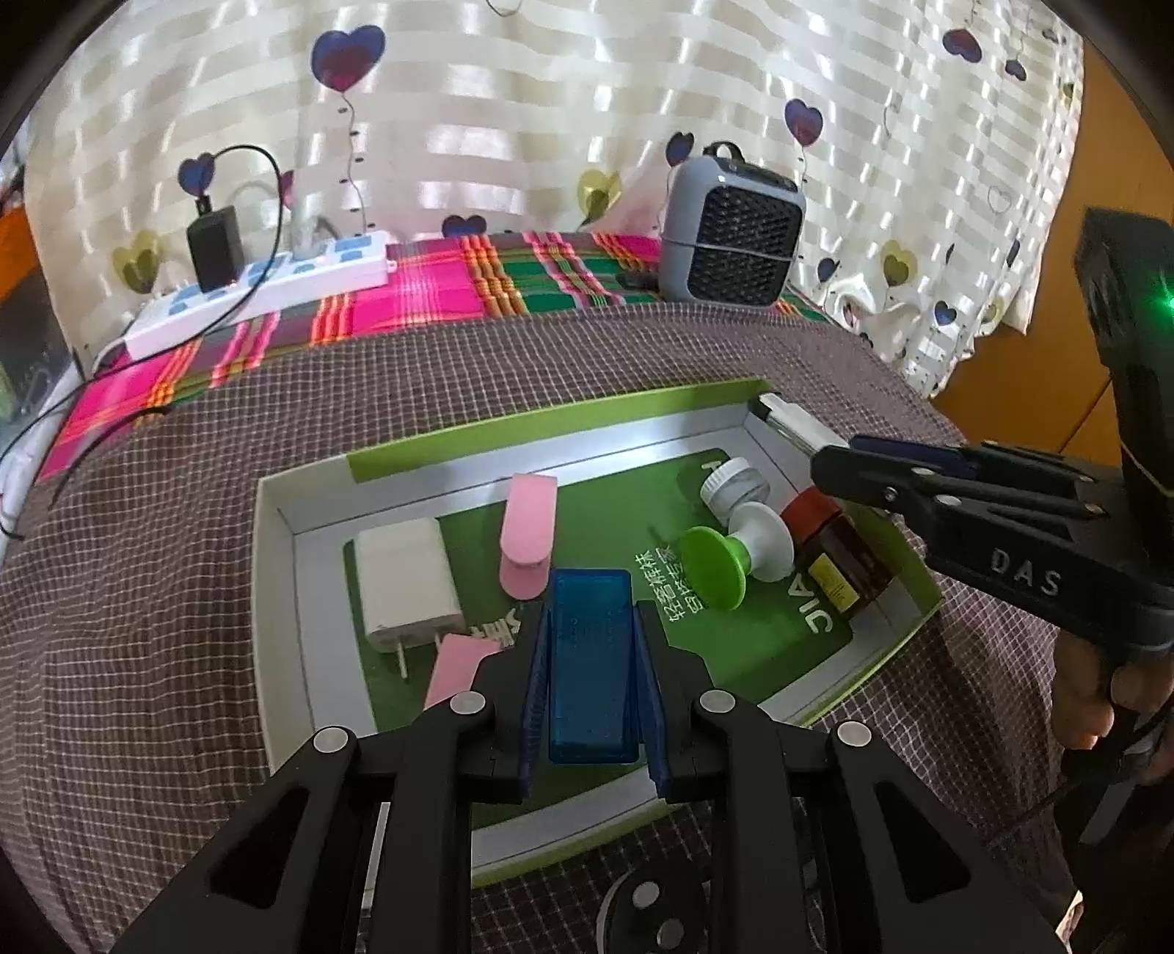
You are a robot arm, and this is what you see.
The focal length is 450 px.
Query: What is the position of the pink clip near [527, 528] expressed in the camera frame? Axes: x right, y down, z forward. Answer in m.
Result: -0.019, 0.010, 0.153
